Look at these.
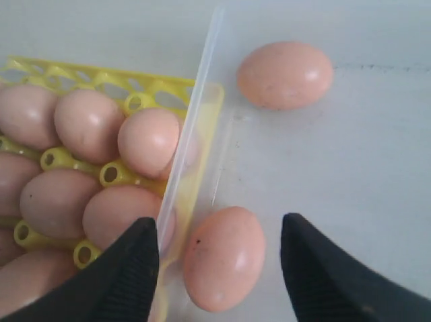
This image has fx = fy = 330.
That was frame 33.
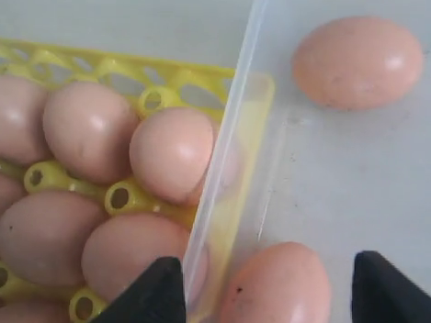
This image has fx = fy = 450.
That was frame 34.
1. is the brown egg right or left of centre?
Left.
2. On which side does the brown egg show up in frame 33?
Left.
